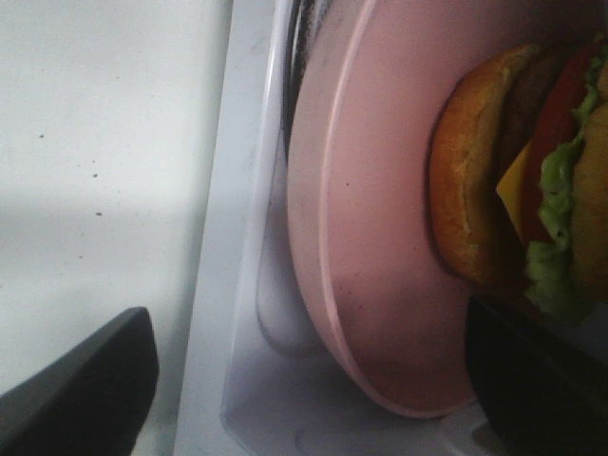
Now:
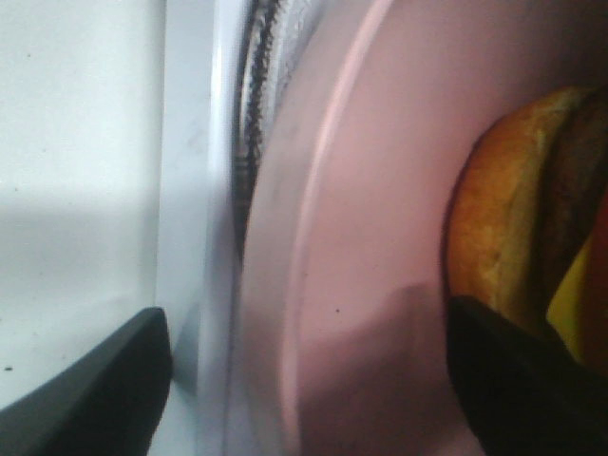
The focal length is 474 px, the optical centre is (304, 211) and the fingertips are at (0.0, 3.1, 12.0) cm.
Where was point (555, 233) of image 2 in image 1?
[509, 139]
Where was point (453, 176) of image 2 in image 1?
[439, 105]
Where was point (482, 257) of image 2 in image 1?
[455, 156]
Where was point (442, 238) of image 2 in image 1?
[426, 155]
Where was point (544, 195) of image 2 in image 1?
[504, 115]
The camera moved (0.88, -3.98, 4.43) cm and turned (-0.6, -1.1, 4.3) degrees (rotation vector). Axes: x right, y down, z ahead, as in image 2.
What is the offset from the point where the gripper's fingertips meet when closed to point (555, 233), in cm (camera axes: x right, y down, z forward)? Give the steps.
Match in image 1: (509, 139)
Lens distortion: small
With the camera's turn undone = (509, 139) rotated by (0.6, 1.1, -4.3) degrees = (514, 118)
Parallax in y = 118 - 233 = -115 px
Pixels from centre = 118 - 211 = -93 px
Depth = (focal length · move down - pixels from centre · move ahead) / parallax = (474 · (-3.98) - (-93) · 4.43) / (-115) = (-1886.52 - (-411.99)) / (-115) = -1474.53 / (-115) = 12.8 cm
Right of the camera = (x - centre x) · depth / focal length = (555 - 304) · 12.8 / 474 = 6.8 cm
Down from the camera = (y - centre y) · depth / focal length = (233 - 211) · 12.8 / 474 = 0.6 cm
Offset = (right, down, depth) - fingertips = (6.8, 0.6, 12.8) - (0.0, 3.1, 12.0) = (6.8, -2.5, 0.8) cm
Would the fingertips close on that exact spot? no
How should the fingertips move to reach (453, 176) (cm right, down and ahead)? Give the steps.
Match in image 1: (439, 105)
Lens distortion: small
With the camera's turn undone = (439, 105) rotated by (0.6, 1.1, -4.3) degrees = (441, 89)
Parallax in y = 89 - 176 = -87 px
Pixels from centre = 89 - 211 = -122 px
Depth = (focal length · move down - pixels from centre · move ahead) / parallax = (474 · (-3.98) - (-122) · 4.43) / (-87) = (-1886.52 - (-540.46)) / (-87) = -1346.06 / (-87) = 15.5 cm
Right of the camera = (x - centre x) · depth / focal length = (453 - 304) · 15.5 / 474 = 4.9 cm
Down from the camera = (y - centre y) · depth / focal length = (176 - 211) · 15.5 / 474 = -1.1 cm
Offset = (right, down, depth) - fingertips = (4.9, -1.1, 15.5) - (0.0, 3.1, 12.0) = (4.9, -4.2, 3.5) cm
Would the fingertips close on that exact spot? no
